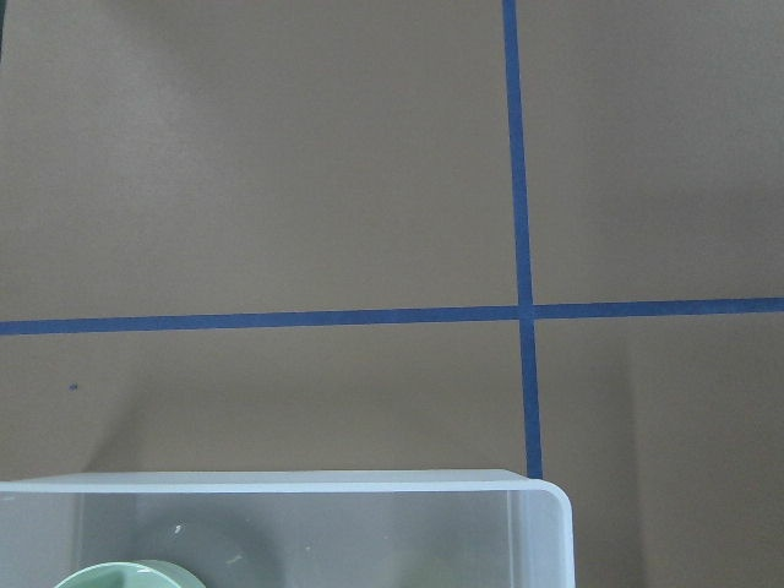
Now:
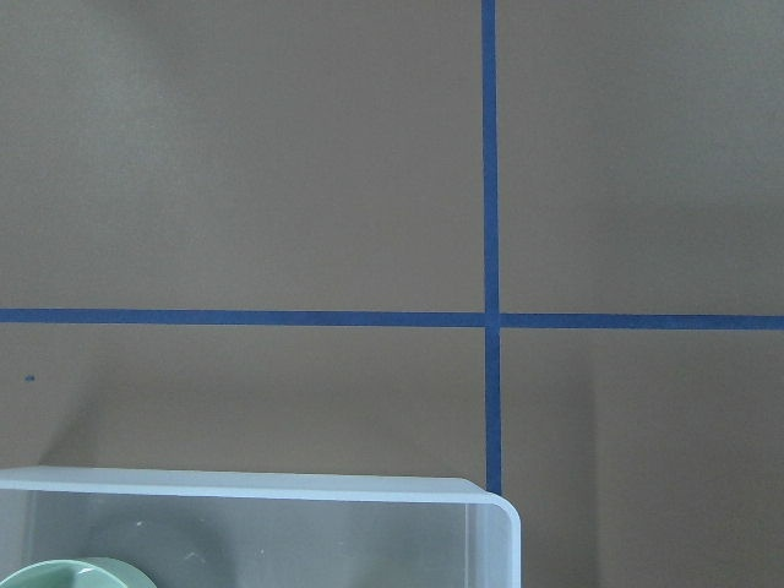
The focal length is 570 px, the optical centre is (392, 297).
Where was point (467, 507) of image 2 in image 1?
[509, 496]
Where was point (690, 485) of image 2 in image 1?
[732, 469]
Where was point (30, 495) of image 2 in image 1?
[78, 498]
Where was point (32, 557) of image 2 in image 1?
[82, 562]
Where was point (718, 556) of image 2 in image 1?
[764, 540]
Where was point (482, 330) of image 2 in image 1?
[516, 322]
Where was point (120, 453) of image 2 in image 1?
[165, 457]
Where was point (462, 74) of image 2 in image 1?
[485, 72]
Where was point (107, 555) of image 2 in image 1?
[155, 557]
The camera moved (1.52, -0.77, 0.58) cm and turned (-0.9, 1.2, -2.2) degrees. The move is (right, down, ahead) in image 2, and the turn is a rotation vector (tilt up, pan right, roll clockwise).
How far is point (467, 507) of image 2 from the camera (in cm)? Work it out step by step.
Match in image 1: (509, 496)
Lens distortion: small
With the camera's turn undone = (509, 496) rotated by (0.9, -1.2, 2.2) degrees = (489, 489)
Parallax in x = 489 - 467 = 22 px
Pixels from centre = 489 - 392 = 97 px
Depth = (focal length · move right - pixels from centre · move ahead) / parallax = (570 · 1.52 - 97 · 0.58) / 22 = (866.4 - 56.26) / 22 = 810.14 / 22 = 36.8 cm
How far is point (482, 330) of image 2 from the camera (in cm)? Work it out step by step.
Match in image 1: (516, 322)
Lens distortion: small
With the camera's turn undone = (516, 322) rotated by (0.9, -1.2, 2.2) degrees = (503, 317)
Parallax in x = 503 - 482 = 21 px
Pixels from centre = 503 - 392 = 111 px
Depth = (focal length · move right - pixels from centre · move ahead) / parallax = (570 · 1.52 - 111 · 0.58) / 21 = (866.4 - 64.38) / 21 = 802.02 / 21 = 38.2 cm
